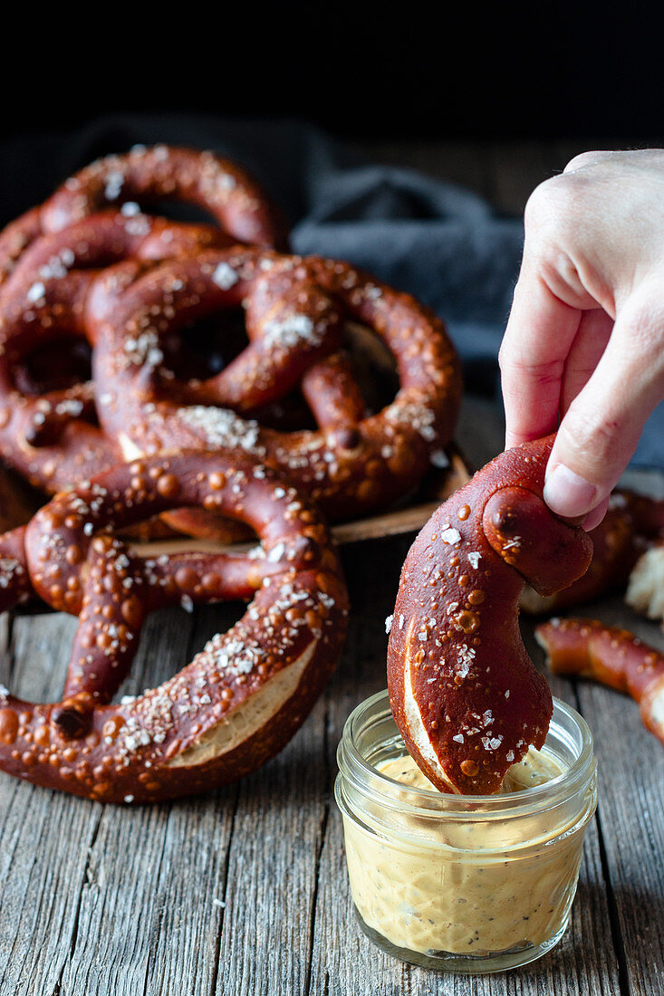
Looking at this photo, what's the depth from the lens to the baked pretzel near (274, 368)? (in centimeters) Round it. 60 centimeters
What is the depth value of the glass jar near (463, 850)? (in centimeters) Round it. 42 centimeters
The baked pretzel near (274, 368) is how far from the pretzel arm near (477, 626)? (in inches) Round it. 8 inches
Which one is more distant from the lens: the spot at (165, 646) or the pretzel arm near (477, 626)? The spot at (165, 646)
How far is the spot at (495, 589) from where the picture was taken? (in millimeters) 417 millimeters
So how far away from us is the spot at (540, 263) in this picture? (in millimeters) 408 millimeters
